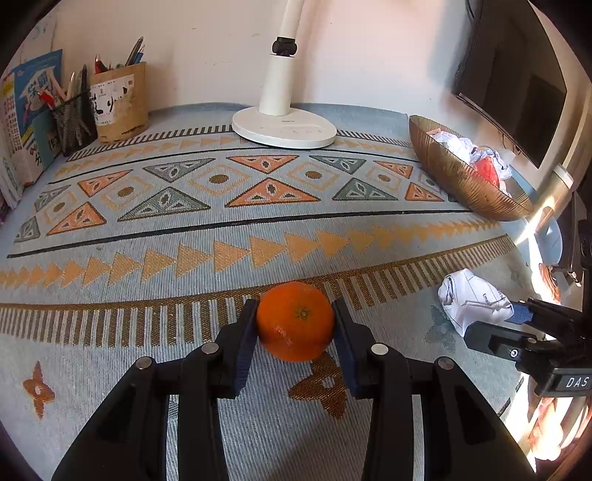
In this image, the depth of the woven cloth at (259, 237) is roughly 167 mm.
The z-distance from the camera to point (441, 219) is 233 mm.
The distance between the lens and point (257, 147) is 261 mm.
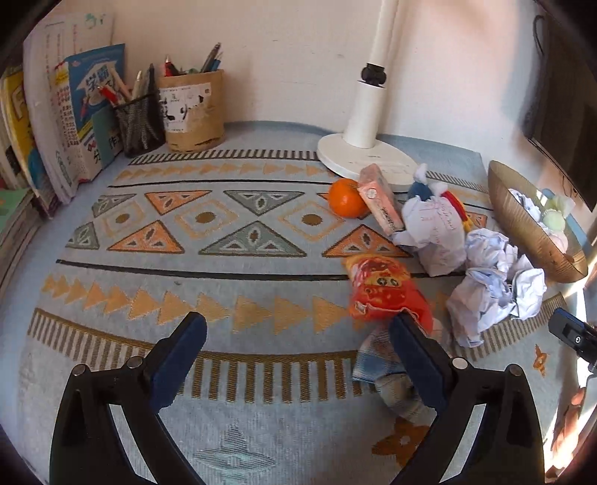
In this image, the depth of the patterned mat at (223, 231) is roughly 191 mm.
The z-distance from the camera to the pink carton at (380, 203) is 185 mm.
The distance between the lens and the plaid cloth at (377, 358) is 118 mm.
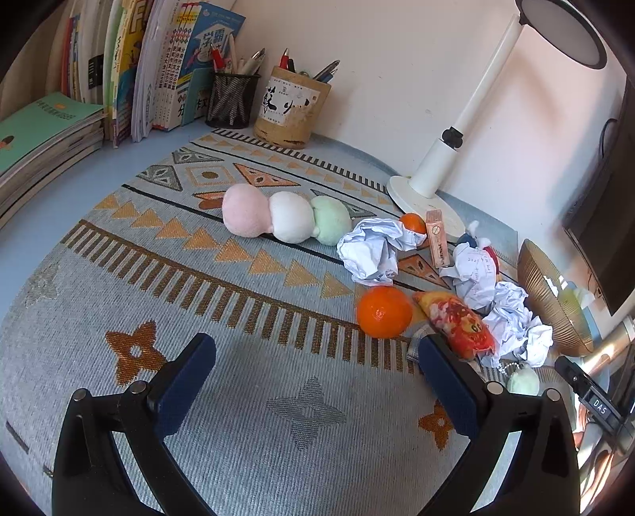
In this image, the depth of the crumpled paper ball at (369, 254) is roughly 145 mm.
The z-distance from the camera to the three-ball plush at (286, 216) is 184 mm.
The distance between the lens and point (158, 275) is 136 mm.
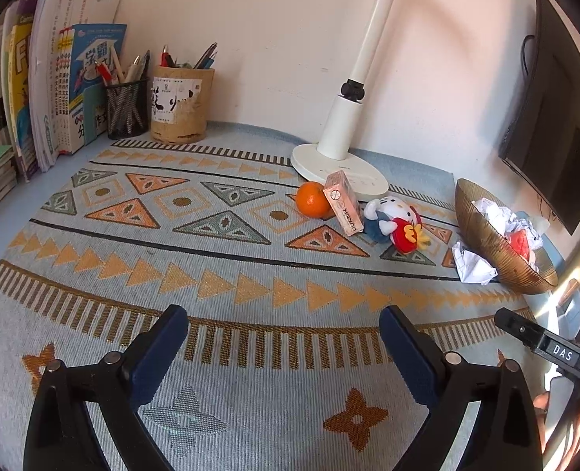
In this image, the depth of the patterned cloth at (214, 251) is roughly 186 mm.
The z-distance from the camera to point (168, 256) is 169 mm.
The distance between the lens and the plush toy at (392, 222) is 230 mm.
